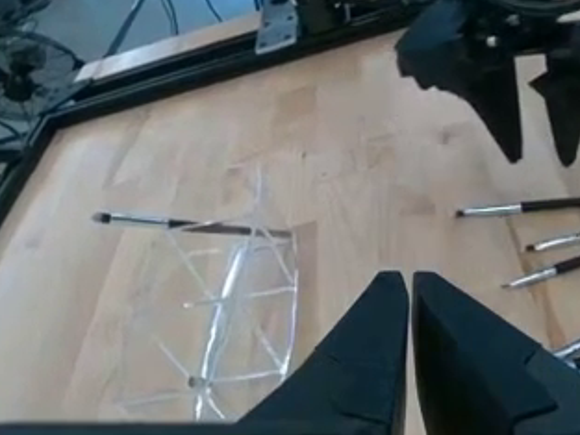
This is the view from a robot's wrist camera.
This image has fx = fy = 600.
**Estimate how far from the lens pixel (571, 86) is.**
roughly 0.338 m

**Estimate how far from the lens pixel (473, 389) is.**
roughly 0.066 m

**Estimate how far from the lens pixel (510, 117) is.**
roughly 0.405 m

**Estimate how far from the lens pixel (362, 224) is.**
roughly 0.460 m

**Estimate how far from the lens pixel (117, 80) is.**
roughly 0.788 m

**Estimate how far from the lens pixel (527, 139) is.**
roughly 0.461 m

